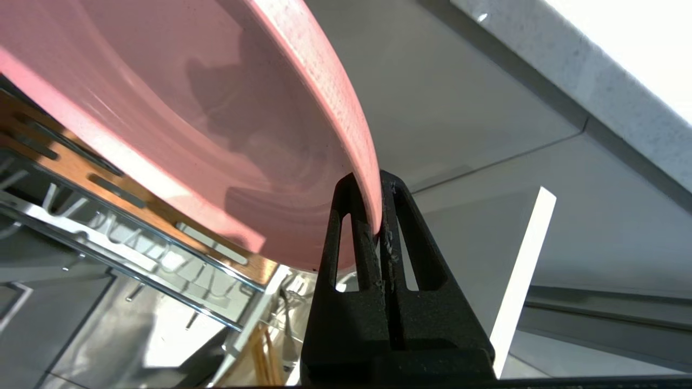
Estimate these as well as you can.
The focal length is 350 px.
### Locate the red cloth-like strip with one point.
No red cloth-like strip in view, so I can't say.

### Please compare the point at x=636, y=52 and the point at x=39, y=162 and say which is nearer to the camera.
The point at x=636, y=52 is closest.

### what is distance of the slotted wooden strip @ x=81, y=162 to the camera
35.5 cm, roughly.

